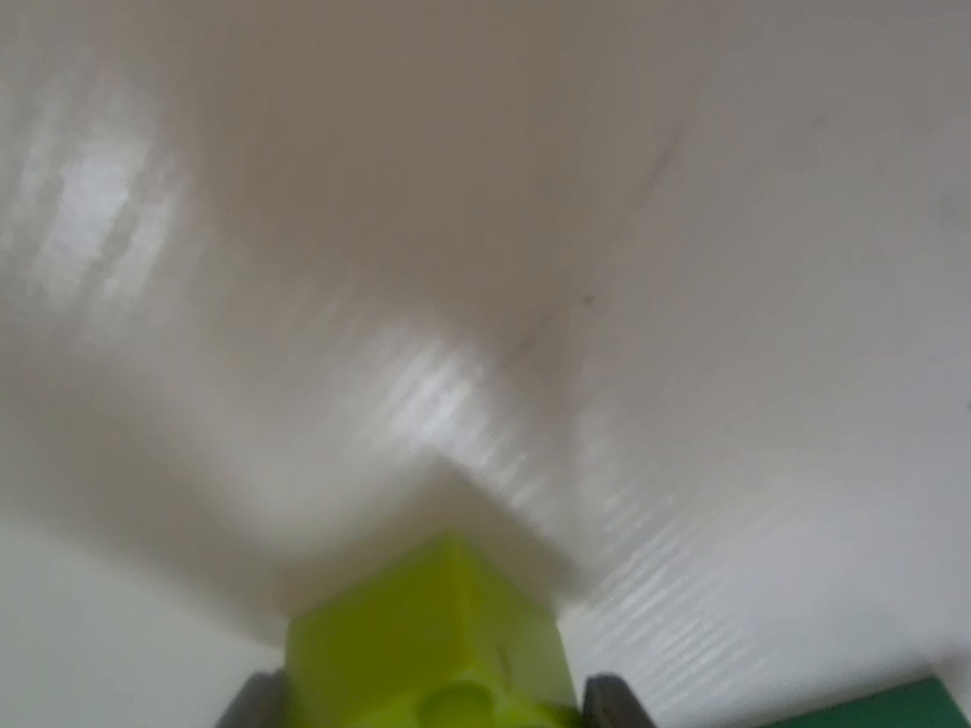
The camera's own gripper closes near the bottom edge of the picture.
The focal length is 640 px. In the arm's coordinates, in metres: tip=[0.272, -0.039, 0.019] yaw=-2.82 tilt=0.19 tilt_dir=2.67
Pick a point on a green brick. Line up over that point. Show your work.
Green brick: at (430, 679)
Spot straight below the gripper: (437, 705)
Gap right in the image: about -0.002 m
Gap up in the image: about 0.020 m
Image right, in the arm's axes = (cos(yaw), sin(yaw)) = (cos(-2.82), sin(-2.82)) = (-0.949, -0.316)
Image up, in the arm's axes = (-sin(yaw), cos(yaw)) = (0.316, -0.949)
Move = gap right * image right + gap up * image up = -0.002 * (-0.949, -0.316) + 0.020 * (0.316, -0.949) = (0.008, -0.018) m
Goal = tip + move = (0.272, -0.039) + (0.008, -0.018) = (0.280, -0.057) m
Distance to move = sqrt(0.008^2 + (-0.018)^2) = 0.01970 m
Lined up before moving (within 0.02 m)? 0.01970 < 0.02, so yes
